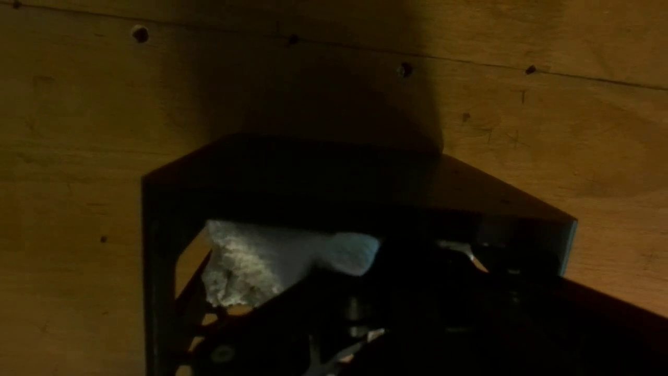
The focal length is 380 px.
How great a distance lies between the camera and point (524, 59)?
0.233 meters

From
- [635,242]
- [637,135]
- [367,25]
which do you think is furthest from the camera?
[635,242]

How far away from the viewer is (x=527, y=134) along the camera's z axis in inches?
9.65

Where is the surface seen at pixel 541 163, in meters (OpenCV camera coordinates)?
(0.135, -0.018, 0.251)

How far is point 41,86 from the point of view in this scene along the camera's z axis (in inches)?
9.05

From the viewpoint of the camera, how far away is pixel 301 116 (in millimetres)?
239

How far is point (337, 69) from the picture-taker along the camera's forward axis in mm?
232

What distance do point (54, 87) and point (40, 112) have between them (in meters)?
0.018

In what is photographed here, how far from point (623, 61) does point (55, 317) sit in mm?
411

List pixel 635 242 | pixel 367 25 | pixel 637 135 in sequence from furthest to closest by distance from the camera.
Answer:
1. pixel 635 242
2. pixel 637 135
3. pixel 367 25

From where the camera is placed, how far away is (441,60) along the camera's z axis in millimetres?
232

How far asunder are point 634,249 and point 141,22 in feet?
1.162

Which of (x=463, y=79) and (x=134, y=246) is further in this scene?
(x=134, y=246)

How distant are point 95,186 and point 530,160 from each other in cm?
28.2

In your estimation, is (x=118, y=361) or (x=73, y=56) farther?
(x=118, y=361)

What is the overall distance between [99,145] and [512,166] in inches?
10.41

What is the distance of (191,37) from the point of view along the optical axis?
0.738 feet

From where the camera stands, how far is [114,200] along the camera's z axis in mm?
250

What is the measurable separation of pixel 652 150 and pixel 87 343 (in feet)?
1.344

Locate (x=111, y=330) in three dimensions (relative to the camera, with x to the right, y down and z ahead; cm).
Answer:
(-16.0, 10.0, 27.4)

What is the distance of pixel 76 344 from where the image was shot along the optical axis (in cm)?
27.6

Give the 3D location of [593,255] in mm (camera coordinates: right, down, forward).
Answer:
(181, 45, 269)

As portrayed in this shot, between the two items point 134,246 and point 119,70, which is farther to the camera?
point 134,246
